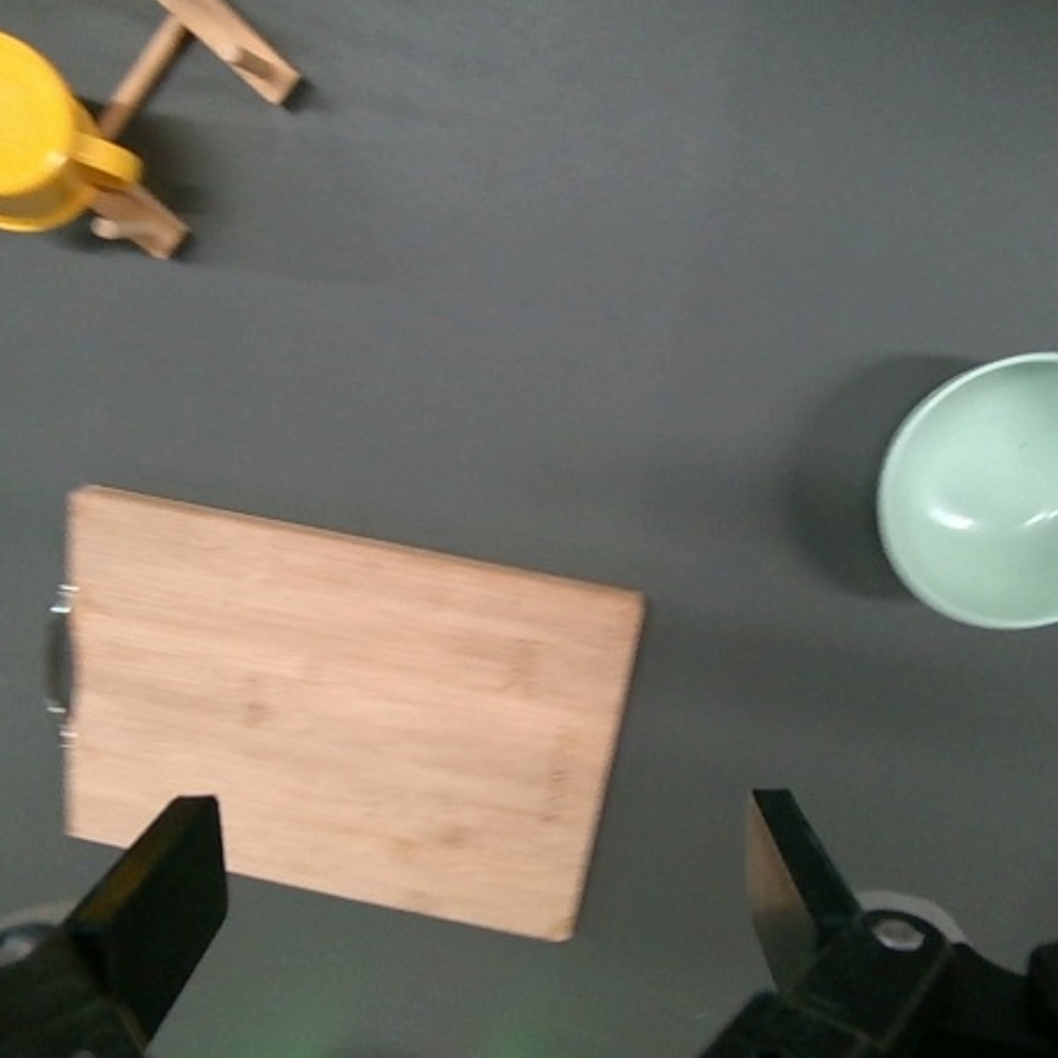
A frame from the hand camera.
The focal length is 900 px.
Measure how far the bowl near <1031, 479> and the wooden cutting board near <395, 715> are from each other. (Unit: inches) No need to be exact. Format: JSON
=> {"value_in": 15}
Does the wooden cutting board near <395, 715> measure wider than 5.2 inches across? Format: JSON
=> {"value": true}
